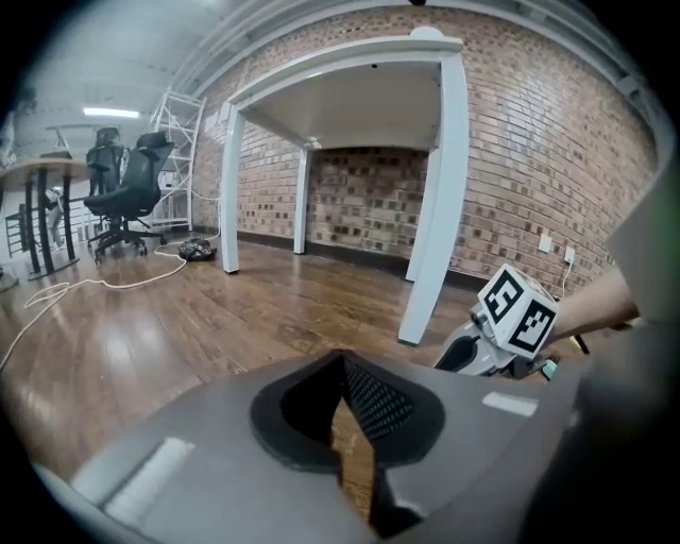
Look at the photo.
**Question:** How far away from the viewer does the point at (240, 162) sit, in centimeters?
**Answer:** The distance between the lens and the point at (240, 162) is 115.7cm.

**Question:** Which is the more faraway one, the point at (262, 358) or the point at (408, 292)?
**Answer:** For the point at (262, 358) versus the point at (408, 292), the deeper object is the point at (408, 292).

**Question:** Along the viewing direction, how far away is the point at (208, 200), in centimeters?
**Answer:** The point at (208, 200) is at a depth of 147.2cm.

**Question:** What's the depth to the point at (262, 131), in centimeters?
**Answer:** Looking through the camera, the point at (262, 131) is about 99.6cm away.

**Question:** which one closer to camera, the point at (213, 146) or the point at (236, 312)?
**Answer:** Depth-wise, of the point at (213, 146) and the point at (236, 312), the nearer is the point at (236, 312).

